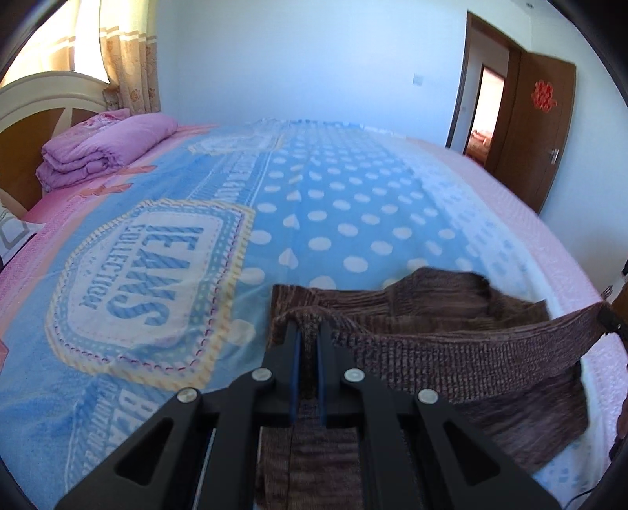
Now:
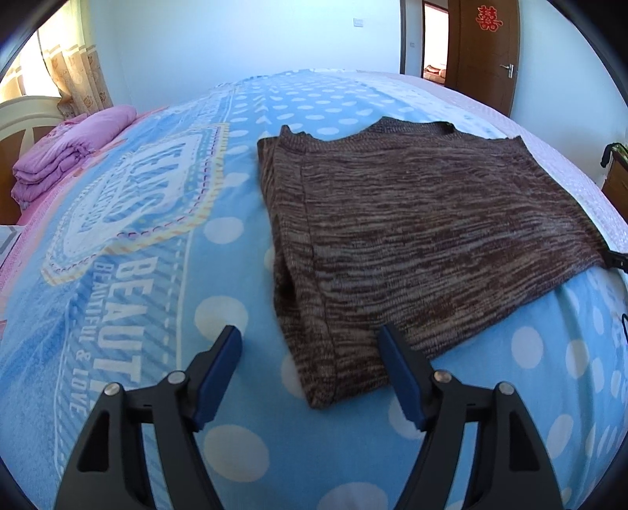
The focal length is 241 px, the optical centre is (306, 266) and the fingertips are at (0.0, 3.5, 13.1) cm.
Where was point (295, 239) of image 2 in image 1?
[275, 465]
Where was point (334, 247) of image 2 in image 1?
[309, 472]
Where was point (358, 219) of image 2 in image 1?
[339, 446]
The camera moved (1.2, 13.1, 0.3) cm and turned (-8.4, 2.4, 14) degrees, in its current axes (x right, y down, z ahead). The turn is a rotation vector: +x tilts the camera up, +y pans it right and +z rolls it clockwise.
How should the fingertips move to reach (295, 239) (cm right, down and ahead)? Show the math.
In image 1: (275, 465)
Lens distortion: too large to triangulate
Depth ≈ 14.0 cm
Right of the camera = (x - centre x) · depth / focal length = (295 - 306) · 14.0 / 241 = -0.6 cm
Down from the camera = (y - centre y) · depth / focal length = (239 - 266) · 14.0 / 241 = -1.6 cm
Offset = (right, down, depth) - fingertips = (-0.6, -1.6, 14.0) - (0.0, 3.5, 13.1) = (-0.6, -5.1, 0.9) cm
Is that point where the fingertips would close? no
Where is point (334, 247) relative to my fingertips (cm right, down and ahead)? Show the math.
In image 1: (309, 472)
Lens distortion: too large to triangulate
Depth ≈ 13.9 cm
Right of the camera = (x - centre x) · depth / focal length = (334 - 306) · 13.9 / 241 = 1.6 cm
Down from the camera = (y - centre y) · depth / focal length = (247 - 266) · 13.9 / 241 = -1.1 cm
Offset = (right, down, depth) - fingertips = (1.6, -1.1, 13.9) - (0.0, 3.5, 13.1) = (1.6, -4.6, 0.8) cm
Is that point where the fingertips would close? no
